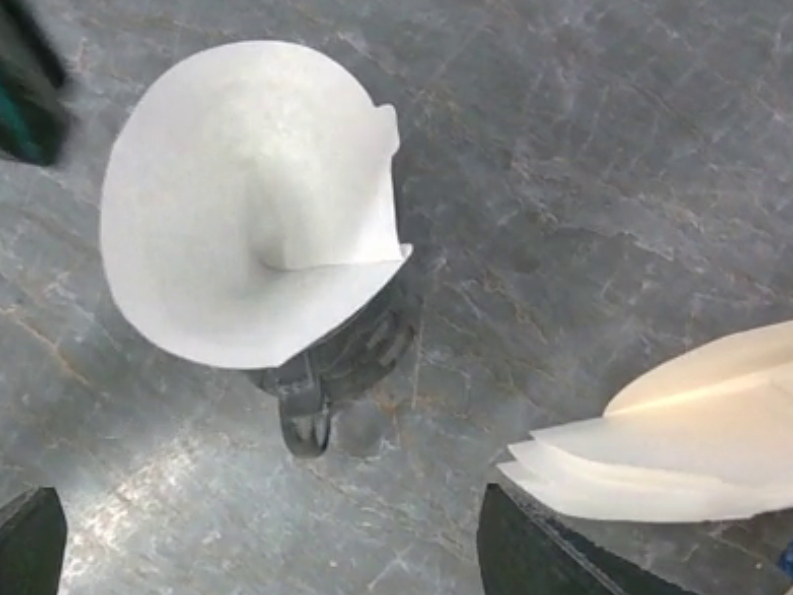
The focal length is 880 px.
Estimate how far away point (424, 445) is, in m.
0.46
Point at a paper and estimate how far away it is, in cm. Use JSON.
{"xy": [250, 248], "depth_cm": 36.3}
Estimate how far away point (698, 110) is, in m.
0.45
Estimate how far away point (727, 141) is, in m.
0.45
